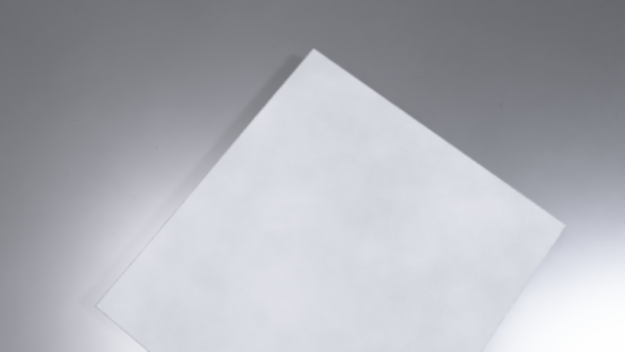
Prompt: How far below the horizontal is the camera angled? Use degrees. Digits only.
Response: 75

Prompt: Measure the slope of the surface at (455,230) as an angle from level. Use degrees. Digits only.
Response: 0

